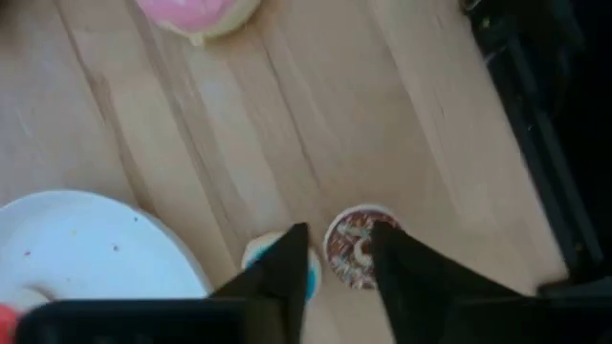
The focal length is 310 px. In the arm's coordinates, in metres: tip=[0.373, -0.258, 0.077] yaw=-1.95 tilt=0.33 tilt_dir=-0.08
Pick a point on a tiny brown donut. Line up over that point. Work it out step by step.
Tiny brown donut: pixel (356, 250)
Where the gripper would land: (338, 201)
Offset right in the image ~ 0.009 m
Offset up in the image ~ -0.026 m
Image right, in the arm's axes = (cos(yaw), sin(yaw)) = (cos(-1.95), sin(-1.95)) = (-0.370, -0.929)
Image up, in the arm's axes = (-sin(yaw), cos(yaw)) = (0.929, -0.370)
Move = offset right * image right + offset up * image up = 0.009 * (-0.370, -0.929) + (-0.026) * (0.929, -0.370) = (-0.027, 0.001) m
Target = tip + move = (0.373, -0.258) + (-0.027, 0.001) = (0.346, -0.257) m
Length of the move = sqrt((-0.027)**2 + 0.001**2) = 0.027 m
Lined up to begin with (within 0.02 m)? 0.027 >= 0.02, so no
